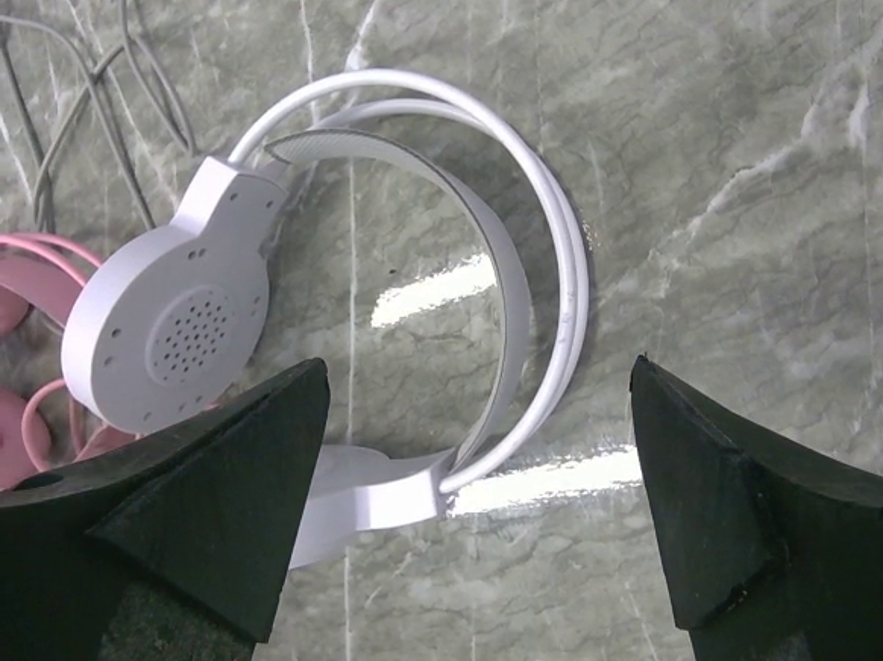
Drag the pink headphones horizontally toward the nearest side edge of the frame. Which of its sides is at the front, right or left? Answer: Left.
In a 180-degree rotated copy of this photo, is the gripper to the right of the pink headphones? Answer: No.
